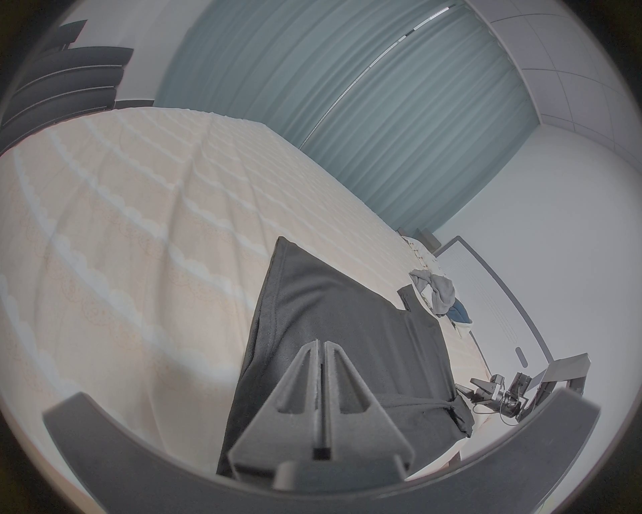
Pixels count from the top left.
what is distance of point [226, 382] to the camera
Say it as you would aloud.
four inches

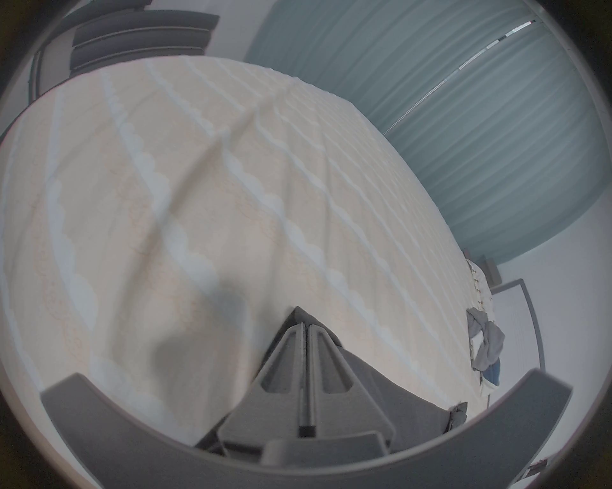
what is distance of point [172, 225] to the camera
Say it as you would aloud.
three inches

